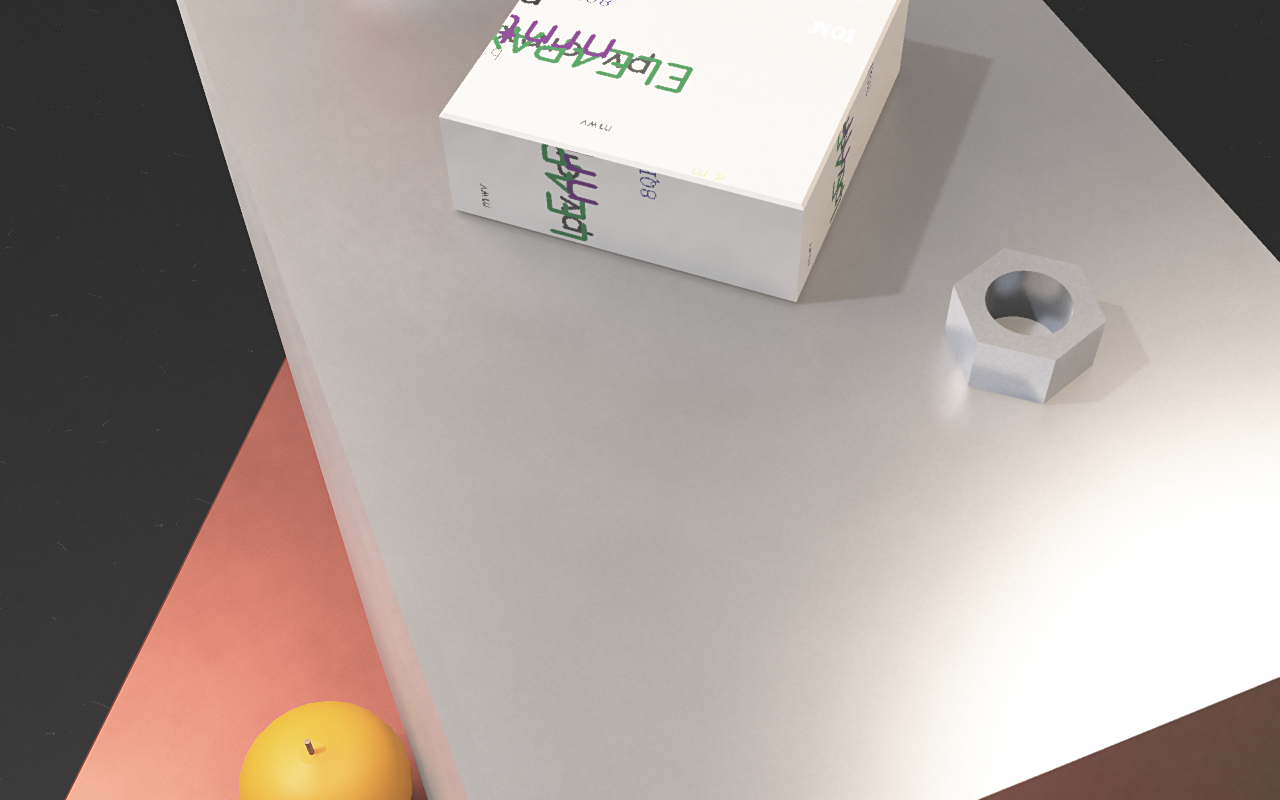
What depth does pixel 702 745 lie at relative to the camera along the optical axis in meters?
0.27

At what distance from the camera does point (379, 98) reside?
1.207 feet

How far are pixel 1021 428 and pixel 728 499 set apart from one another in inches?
2.31

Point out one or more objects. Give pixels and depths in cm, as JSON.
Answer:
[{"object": "nut", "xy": [1029, 298], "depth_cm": 31.7}]

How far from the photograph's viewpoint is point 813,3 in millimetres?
342

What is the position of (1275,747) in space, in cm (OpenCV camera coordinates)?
(12.0, 6.6, 30.1)

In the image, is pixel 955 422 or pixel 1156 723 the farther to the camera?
pixel 955 422

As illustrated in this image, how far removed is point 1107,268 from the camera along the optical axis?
1.082 feet

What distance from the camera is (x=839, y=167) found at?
32.9 centimetres

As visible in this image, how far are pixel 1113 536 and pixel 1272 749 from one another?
0.180 feet

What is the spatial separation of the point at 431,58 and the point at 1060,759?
0.22 meters

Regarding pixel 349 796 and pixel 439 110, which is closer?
pixel 439 110

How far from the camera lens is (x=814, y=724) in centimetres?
26.7

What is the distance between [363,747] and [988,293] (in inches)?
16.93

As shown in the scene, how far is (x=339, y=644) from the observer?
0.77 meters

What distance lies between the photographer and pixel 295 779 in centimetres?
65.1

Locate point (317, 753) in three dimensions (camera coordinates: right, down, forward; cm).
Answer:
(-13.3, 14.6, 65.7)

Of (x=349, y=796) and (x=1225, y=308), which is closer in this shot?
(x=1225, y=308)
